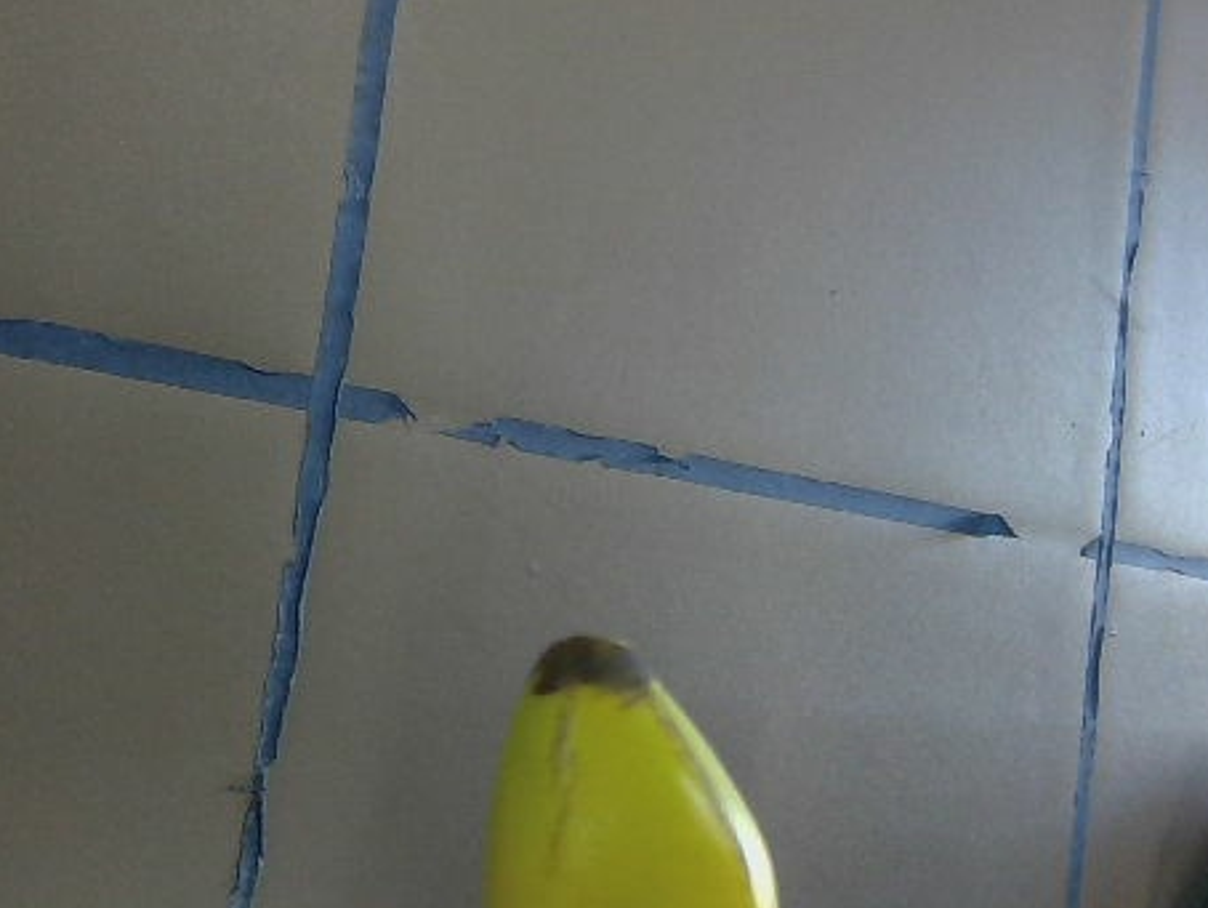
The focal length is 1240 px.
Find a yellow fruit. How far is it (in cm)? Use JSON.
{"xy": [631, 888], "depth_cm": 22.3}
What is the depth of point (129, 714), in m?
0.32
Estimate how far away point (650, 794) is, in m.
0.23
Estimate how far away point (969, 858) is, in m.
0.51
